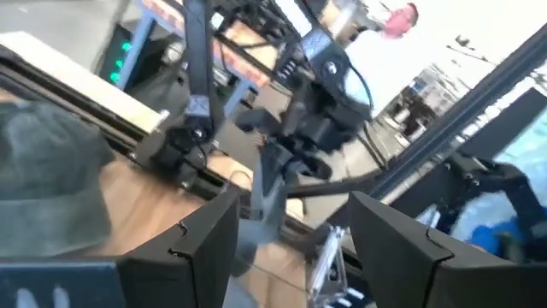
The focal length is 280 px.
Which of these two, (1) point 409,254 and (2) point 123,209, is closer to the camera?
(1) point 409,254

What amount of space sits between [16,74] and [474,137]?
250.5cm

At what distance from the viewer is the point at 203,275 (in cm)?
6.5

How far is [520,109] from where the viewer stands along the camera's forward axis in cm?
190.1

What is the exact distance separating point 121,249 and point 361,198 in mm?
409

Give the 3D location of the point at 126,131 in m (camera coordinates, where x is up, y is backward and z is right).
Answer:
(0.052, -0.565, -0.305)

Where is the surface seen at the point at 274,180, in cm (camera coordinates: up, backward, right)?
(-3.7, -42.2, -0.1)

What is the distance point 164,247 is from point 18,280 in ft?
0.10

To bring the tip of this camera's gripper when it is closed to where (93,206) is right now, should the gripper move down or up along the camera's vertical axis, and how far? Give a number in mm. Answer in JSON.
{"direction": "down", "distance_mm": 51}

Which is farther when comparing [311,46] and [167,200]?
[167,200]

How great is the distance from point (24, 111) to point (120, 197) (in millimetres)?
174

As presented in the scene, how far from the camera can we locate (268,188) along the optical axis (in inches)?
16.30

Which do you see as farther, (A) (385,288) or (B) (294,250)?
(B) (294,250)

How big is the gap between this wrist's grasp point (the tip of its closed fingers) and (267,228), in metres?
0.31

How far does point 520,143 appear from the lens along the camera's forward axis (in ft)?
6.27

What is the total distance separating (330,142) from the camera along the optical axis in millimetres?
428

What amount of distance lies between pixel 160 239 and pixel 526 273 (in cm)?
7.0

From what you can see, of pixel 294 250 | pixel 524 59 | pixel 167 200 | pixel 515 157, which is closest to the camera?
pixel 524 59

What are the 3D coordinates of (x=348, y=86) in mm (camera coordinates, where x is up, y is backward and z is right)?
(115, -456, 120)

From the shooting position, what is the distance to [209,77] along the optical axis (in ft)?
1.53

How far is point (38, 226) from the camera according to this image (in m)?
0.32

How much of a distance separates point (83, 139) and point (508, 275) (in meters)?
0.49

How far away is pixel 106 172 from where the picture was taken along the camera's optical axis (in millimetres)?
473

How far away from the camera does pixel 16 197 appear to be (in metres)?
0.32

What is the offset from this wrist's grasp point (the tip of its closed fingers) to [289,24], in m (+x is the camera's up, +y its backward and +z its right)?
(0.219, -0.308, 0.011)

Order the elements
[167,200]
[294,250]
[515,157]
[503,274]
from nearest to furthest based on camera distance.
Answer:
[503,274] → [167,200] → [294,250] → [515,157]

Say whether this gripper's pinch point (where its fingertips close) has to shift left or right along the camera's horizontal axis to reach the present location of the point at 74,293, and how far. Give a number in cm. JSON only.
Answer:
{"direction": "left", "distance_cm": 3.6}
